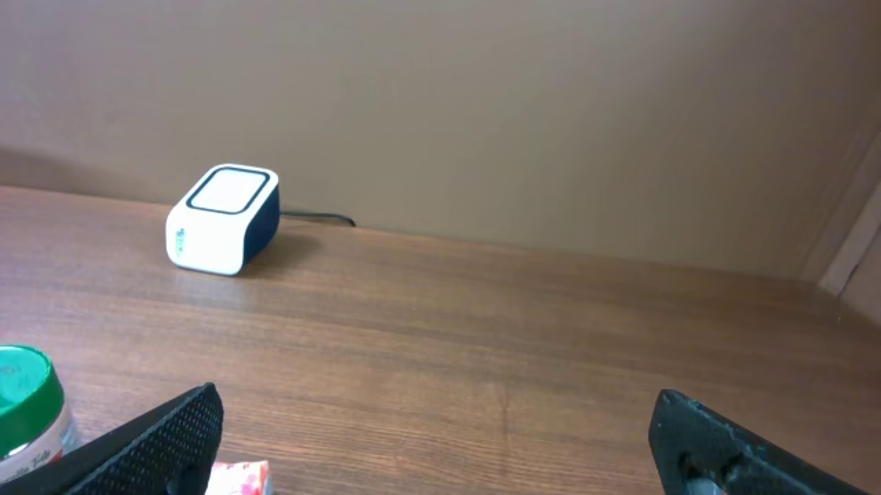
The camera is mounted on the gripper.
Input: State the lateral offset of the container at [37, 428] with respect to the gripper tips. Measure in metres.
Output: Left: 0.194 metres.
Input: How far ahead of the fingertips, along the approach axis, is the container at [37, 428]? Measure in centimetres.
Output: 8.6 centimetres.
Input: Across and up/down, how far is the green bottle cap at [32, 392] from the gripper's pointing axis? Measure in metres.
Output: Left: 0.195 metres, down: 0.081 metres.
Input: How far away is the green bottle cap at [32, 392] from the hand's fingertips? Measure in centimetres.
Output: 23.0 centimetres.
